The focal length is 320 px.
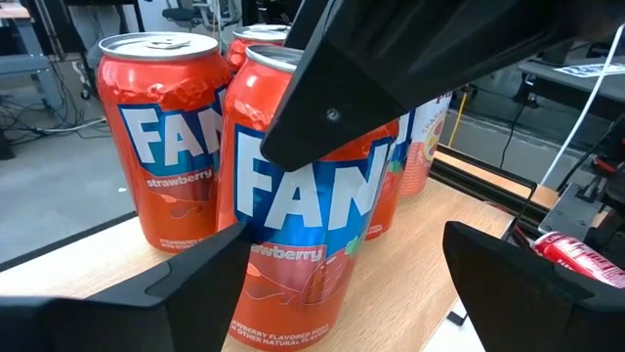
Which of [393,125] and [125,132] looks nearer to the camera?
[393,125]

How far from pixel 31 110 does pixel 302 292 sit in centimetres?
303.6

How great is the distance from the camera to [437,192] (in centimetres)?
27.5

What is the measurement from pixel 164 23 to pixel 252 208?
417.0cm

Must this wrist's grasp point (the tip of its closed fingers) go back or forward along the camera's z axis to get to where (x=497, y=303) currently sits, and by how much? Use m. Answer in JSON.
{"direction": "back", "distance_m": 0.031}

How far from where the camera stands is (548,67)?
2.437ft

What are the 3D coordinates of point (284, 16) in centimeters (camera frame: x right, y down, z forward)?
(-23.0, -122.1, 235.8)

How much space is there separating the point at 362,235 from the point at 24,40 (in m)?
2.793

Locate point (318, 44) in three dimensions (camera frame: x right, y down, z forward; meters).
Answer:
(0.001, -0.029, 0.068)

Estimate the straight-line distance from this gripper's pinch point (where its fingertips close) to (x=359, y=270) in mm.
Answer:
99

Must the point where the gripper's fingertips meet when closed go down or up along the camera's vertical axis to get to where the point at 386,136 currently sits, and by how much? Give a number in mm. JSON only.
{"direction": "up", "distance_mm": 33}

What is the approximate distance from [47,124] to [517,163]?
335.7 cm

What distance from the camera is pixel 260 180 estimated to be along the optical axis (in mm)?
101

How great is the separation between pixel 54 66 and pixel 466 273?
301.8cm

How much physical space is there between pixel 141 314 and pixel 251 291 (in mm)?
78

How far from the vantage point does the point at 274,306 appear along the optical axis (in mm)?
126

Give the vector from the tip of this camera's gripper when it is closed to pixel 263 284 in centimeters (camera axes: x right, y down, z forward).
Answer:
(-3.0, 2.1, 1.2)

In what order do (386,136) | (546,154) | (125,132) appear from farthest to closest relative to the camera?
(546,154) > (125,132) > (386,136)

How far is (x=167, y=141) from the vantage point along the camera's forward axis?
0.479 feet

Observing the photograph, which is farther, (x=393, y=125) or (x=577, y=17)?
(x=393, y=125)

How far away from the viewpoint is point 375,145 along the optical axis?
0.326 feet

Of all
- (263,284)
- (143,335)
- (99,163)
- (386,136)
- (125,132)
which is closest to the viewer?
(143,335)

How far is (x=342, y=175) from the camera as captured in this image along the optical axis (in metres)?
0.099

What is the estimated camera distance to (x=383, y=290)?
18.7 cm

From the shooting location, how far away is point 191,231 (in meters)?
0.178

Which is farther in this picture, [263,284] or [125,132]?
[125,132]

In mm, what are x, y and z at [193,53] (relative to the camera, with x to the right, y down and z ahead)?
(-54, -56, 140)
